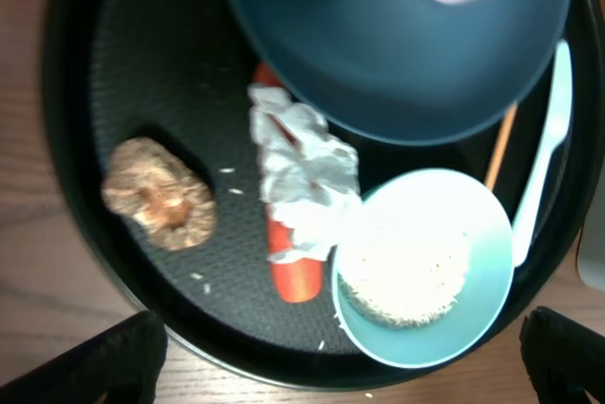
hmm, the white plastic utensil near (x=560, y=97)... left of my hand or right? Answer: From what I can see, right.
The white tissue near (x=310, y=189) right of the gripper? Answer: No.
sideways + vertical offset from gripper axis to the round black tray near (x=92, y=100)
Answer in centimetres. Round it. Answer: The alignment correction needed for the round black tray near (x=92, y=100) in the gripper frame is 13 cm left and 3 cm up.
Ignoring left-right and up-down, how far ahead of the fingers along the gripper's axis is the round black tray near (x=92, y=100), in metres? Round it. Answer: 0.13 m ahead.
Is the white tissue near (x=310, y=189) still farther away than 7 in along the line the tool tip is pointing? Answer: No.
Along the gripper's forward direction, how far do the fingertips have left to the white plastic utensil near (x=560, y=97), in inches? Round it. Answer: 8 in forward.
